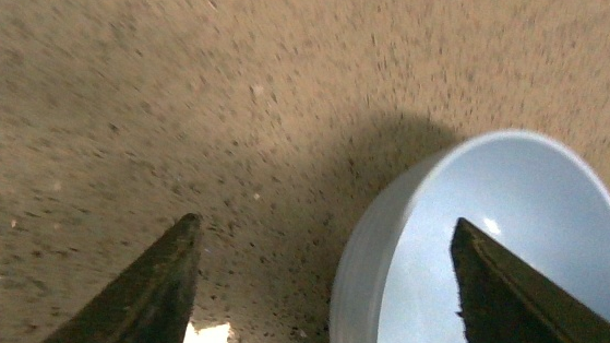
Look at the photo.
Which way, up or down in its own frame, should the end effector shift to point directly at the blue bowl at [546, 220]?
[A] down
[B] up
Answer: A
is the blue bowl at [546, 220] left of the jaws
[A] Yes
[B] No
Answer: B
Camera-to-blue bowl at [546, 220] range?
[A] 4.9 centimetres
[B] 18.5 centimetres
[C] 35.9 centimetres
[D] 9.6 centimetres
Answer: B
